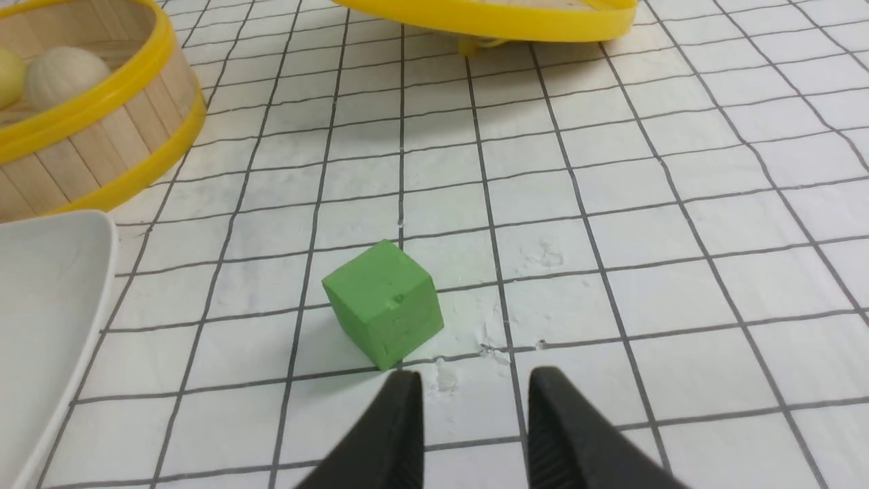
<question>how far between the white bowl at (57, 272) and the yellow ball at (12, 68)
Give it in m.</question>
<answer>0.198 meters</answer>
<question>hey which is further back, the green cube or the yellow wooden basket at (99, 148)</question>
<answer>the yellow wooden basket</answer>
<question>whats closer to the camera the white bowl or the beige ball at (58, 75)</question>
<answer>the white bowl</answer>
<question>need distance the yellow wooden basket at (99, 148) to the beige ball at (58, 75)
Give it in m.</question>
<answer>0.063 meters</answer>
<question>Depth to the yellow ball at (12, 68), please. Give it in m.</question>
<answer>0.421 meters</answer>
